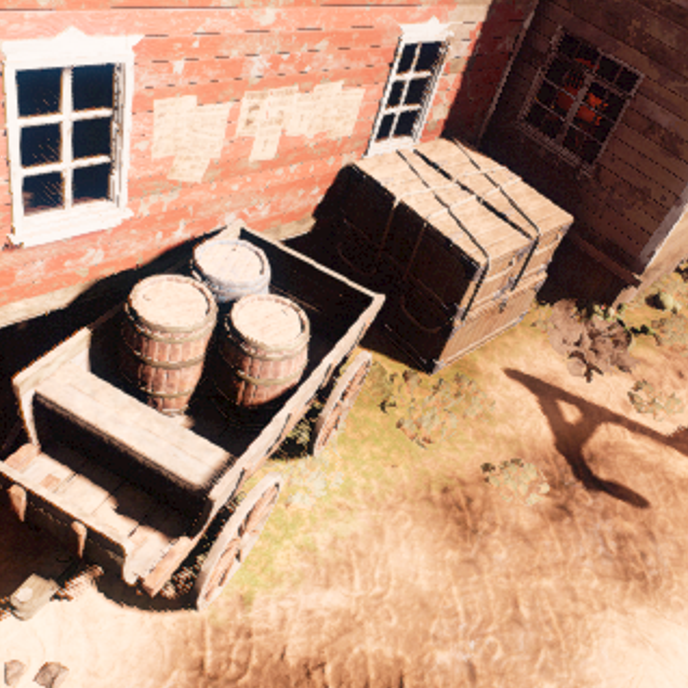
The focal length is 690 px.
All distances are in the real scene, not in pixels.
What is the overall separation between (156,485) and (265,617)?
1567 millimetres

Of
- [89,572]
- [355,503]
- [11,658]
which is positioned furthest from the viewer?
[355,503]

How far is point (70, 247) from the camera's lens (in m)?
6.27

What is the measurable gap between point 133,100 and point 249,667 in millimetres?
4560

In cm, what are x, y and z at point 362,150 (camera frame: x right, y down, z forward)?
(26, -232, 814)

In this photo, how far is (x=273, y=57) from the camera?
6.32m

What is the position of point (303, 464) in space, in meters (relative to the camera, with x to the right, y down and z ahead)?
(-0.35, 1.16, 6.94)

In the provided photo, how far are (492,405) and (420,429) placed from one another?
1021mm

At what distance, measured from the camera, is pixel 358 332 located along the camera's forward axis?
627 centimetres

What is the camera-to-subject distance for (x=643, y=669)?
628 centimetres

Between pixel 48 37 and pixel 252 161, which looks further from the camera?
pixel 252 161

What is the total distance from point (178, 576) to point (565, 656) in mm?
3485

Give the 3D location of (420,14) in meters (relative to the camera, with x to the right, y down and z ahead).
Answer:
(0.85, -3.55, 7.21)

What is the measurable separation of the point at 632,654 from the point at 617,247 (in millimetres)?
5363

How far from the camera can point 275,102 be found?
667 centimetres

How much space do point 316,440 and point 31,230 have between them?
117 inches

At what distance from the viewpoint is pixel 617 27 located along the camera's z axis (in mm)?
8319

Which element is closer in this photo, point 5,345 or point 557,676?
point 557,676

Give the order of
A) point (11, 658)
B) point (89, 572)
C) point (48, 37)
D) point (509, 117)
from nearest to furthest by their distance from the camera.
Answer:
point (48, 37) < point (11, 658) < point (89, 572) < point (509, 117)

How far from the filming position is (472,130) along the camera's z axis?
9.54m

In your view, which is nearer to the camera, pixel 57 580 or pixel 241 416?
pixel 57 580

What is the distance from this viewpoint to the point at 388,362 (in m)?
8.36

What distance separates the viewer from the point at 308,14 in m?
6.23
